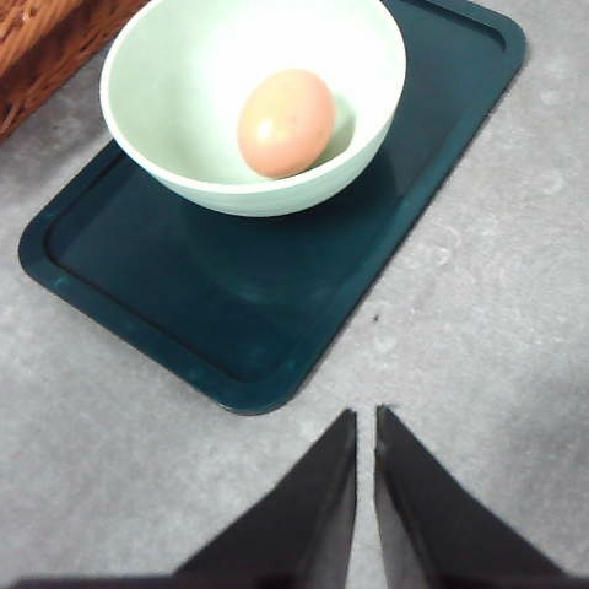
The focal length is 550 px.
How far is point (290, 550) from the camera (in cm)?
7.2
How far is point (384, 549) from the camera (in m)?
0.106
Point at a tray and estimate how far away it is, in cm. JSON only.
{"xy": [270, 296], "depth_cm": 26.5}
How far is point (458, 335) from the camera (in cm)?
25.9
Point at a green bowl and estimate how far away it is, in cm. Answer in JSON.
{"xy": [196, 123], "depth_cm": 29.0}
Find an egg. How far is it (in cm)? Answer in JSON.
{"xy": [287, 120], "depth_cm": 25.4}
